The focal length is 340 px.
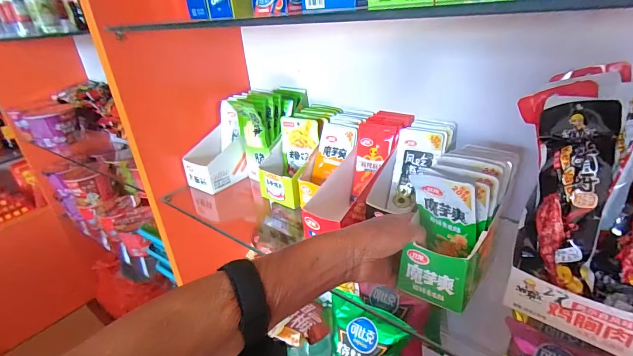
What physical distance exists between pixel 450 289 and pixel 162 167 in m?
0.66

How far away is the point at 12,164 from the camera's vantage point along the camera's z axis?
4.181 feet

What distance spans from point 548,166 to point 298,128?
40.3 cm

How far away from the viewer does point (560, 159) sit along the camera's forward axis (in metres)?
0.39

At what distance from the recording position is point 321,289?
31.8 cm

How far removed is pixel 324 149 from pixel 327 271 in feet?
1.10

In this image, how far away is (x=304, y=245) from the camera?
0.32 m

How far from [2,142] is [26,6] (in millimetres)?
615

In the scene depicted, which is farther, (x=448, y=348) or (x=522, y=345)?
(x=448, y=348)

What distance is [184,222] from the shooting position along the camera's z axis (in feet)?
2.51

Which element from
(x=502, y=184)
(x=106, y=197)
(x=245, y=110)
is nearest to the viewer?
(x=502, y=184)

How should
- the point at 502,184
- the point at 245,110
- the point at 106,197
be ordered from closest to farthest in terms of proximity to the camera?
the point at 502,184 < the point at 245,110 < the point at 106,197

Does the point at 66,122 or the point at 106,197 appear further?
the point at 106,197

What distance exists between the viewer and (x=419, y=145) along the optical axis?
1.801ft

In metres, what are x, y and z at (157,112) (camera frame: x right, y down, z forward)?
(-0.327, -0.135, 0.705)

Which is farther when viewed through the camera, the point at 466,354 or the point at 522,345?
the point at 466,354

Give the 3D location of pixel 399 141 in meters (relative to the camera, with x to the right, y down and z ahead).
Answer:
(0.136, -0.061, 0.561)

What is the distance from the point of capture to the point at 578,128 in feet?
1.25

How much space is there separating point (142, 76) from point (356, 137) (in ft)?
1.34

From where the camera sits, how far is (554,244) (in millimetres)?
376

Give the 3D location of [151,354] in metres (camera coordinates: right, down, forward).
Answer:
(-0.117, 0.125, 0.242)

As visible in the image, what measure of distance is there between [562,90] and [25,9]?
3.755 ft

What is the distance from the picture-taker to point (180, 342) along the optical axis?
25.4cm
